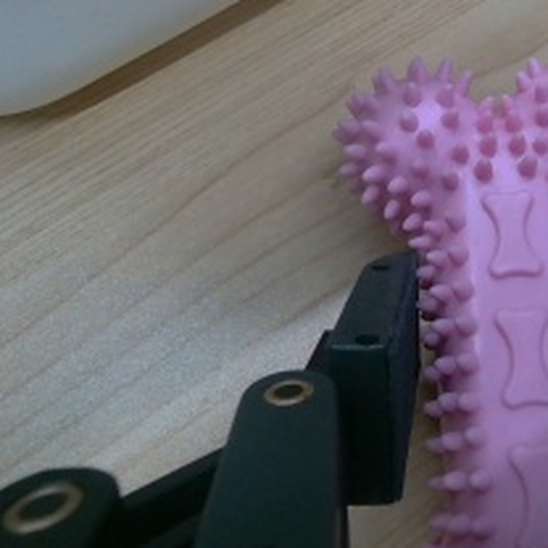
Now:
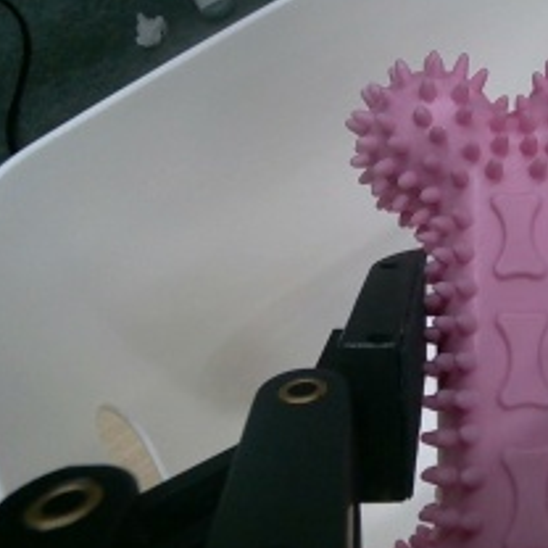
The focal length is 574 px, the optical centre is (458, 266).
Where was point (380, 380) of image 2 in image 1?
on the gripper
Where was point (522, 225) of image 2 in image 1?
moved
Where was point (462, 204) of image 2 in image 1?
moved
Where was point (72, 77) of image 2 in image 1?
out of view
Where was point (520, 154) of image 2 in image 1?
moved
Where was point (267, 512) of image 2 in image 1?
on the gripper
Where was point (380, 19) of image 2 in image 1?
out of view
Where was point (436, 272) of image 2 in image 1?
on the gripper
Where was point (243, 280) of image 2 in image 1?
out of view
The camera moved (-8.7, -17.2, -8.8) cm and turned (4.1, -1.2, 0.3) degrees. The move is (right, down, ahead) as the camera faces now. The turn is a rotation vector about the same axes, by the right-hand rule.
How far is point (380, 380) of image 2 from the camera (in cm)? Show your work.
Match in image 1: it moves with the camera, so can't triangulate
Depth by eye: about 7.3 cm
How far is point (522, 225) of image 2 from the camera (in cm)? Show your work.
Match in image 1: it moved, so can't triangulate
Depth by eye: about 8.2 cm
